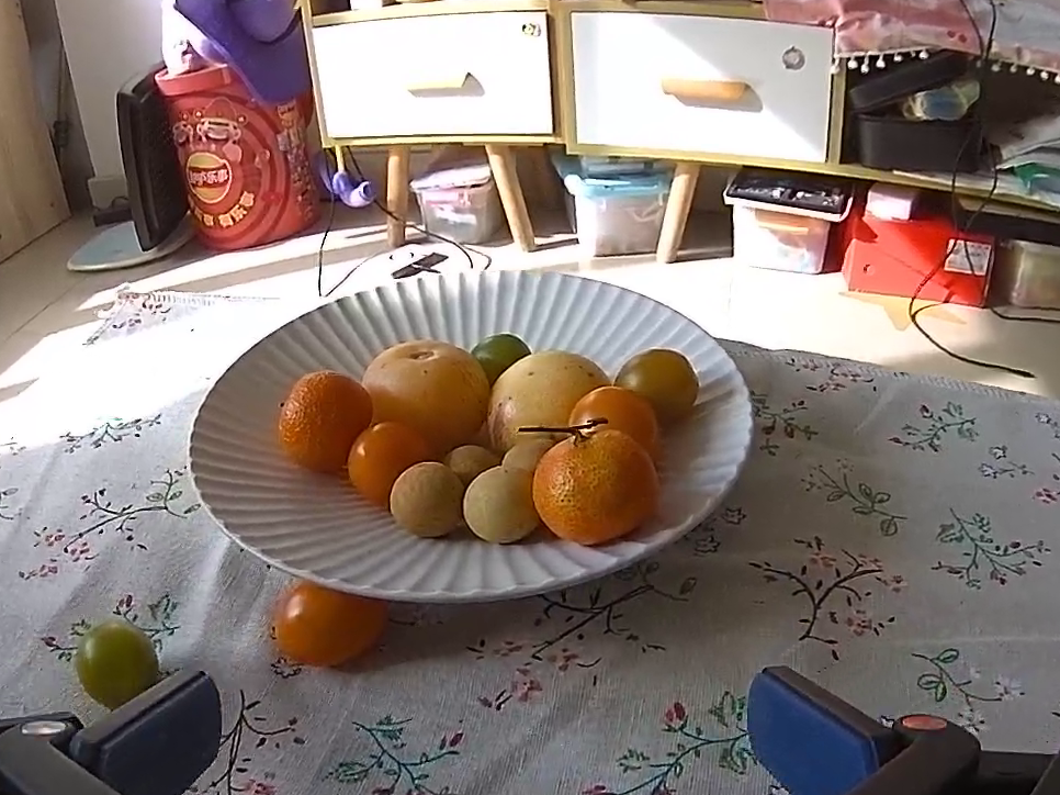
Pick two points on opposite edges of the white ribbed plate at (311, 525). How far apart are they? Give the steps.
Actual size ≈ 20.2 cm
Edges: (191, 454), (752, 420)
Size in the image = √((752 - 191)² + (454 - 420)²) = 562 px
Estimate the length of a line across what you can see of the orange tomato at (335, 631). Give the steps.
Actual size ≈ 3.4 cm
Edges: (273, 614), (376, 642)
Size in the image = √((376 - 273)² + (642 - 614)²) = 107 px
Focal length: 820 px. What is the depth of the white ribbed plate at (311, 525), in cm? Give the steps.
Distance from the camera = focal length · actual size / size in the image = 820 · 20.2 / 562 = 29.5 cm
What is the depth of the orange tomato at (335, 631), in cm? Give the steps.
Distance from the camera = focal length · actual size / size in the image = 820 · 3.4 / 107 = 26.1 cm
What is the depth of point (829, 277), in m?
1.133
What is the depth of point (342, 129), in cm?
116.4
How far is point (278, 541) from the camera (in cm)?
25.0
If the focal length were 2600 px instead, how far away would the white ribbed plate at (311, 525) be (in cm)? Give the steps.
Distance from the camera = focal length · actual size / size in the image = 2600 · 20.2 / 562 = 93.5 cm
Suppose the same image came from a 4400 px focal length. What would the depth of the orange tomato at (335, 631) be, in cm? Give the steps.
Distance from the camera = focal length · actual size / size in the image = 4400 · 3.4 / 107 = 139.8 cm
